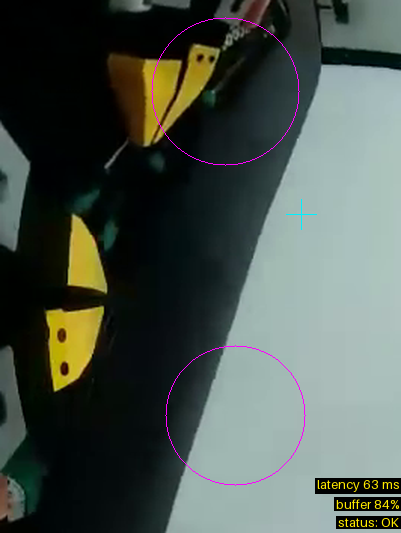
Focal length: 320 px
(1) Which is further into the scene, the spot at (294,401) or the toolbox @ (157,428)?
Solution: the spot at (294,401)
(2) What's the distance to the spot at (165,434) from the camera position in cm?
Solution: 24.6 centimeters
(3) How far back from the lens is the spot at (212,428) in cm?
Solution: 33.7 centimeters
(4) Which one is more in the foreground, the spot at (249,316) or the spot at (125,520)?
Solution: the spot at (125,520)
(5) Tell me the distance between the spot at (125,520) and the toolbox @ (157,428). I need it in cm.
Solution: 8.7 centimeters
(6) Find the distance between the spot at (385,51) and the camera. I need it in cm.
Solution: 63.9 centimeters
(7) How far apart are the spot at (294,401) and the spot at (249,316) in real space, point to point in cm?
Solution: 12.3 centimeters
